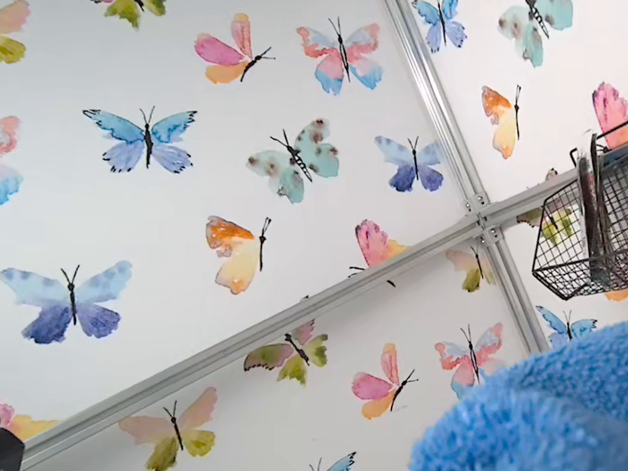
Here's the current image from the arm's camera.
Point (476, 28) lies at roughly 82.4 cm from the camera.
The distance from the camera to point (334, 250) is 90.0 cm.
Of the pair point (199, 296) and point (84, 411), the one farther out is point (199, 296).
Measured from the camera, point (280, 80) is 93.0 cm away.
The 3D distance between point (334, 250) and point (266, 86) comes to 26.3 cm.
